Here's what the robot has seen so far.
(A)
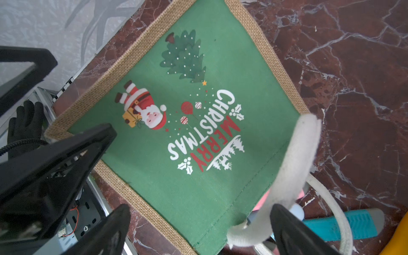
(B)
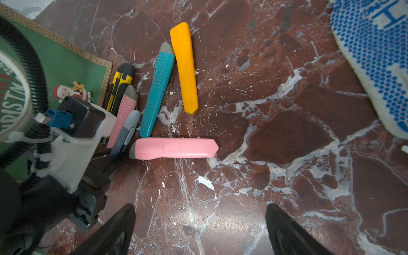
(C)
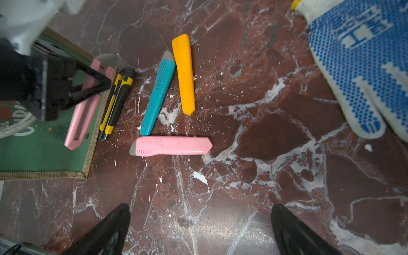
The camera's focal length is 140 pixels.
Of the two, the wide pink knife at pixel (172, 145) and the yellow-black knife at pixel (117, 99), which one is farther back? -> The yellow-black knife is the more distant one.
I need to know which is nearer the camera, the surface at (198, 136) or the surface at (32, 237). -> That's the surface at (198, 136).
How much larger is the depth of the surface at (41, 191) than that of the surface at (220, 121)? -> by 156 millimeters
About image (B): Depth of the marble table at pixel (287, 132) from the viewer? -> Close to 172 millimeters.
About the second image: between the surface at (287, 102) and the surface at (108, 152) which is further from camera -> The surface at (108, 152) is the farther one.
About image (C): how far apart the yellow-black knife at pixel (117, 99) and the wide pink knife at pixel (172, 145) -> Roughly 164 millimeters.
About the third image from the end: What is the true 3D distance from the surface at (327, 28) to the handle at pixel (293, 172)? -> 334 millimeters
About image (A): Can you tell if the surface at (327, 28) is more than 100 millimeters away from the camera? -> yes
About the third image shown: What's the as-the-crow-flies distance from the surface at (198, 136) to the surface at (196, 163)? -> Somewhere around 40 millimeters.
